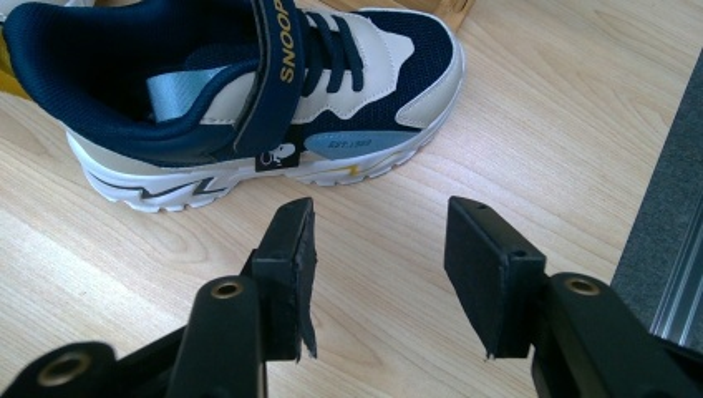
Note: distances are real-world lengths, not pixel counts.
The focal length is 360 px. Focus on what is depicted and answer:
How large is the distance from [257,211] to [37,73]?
0.396 ft

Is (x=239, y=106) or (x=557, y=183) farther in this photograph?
(x=557, y=183)

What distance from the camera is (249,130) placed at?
0.485ft

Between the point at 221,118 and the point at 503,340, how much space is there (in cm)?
12.4

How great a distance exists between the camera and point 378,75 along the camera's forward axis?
0.184 m

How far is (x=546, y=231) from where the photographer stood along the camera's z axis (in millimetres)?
227

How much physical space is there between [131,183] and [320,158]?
0.321 feet

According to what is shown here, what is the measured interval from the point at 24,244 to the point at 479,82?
0.985 ft

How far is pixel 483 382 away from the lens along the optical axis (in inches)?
8.06

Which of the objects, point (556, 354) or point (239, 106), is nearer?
point (556, 354)

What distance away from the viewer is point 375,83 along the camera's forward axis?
0.601 feet

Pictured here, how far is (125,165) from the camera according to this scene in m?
0.175

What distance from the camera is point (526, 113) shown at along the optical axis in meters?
0.245

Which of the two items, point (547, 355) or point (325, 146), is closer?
point (547, 355)

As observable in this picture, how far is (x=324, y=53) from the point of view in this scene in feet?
0.564

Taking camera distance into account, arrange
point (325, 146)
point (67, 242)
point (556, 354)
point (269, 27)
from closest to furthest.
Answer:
point (556, 354), point (269, 27), point (325, 146), point (67, 242)

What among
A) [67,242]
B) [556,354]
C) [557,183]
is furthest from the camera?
[557,183]

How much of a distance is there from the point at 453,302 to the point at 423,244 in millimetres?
38

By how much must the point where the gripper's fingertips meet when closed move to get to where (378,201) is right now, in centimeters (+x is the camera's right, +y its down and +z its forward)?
(0.9, -0.5, 11.2)

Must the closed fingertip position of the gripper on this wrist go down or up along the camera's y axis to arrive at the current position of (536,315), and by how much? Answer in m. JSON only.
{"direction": "down", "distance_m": 0.017}

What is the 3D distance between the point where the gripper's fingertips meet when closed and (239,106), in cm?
7.6

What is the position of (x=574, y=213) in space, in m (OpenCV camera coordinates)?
(0.144, 0.009, 0.231)

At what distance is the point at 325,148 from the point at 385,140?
1.37 inches

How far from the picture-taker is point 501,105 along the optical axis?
24.5 cm

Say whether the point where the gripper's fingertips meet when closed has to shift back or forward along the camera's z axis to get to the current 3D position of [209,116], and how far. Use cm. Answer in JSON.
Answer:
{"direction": "forward", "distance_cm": 2.9}

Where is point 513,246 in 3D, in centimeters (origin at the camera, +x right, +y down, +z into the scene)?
(3.4, 1.0, 7.5)

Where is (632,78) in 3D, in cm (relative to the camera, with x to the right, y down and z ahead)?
(20.2, -8.6, 25.6)
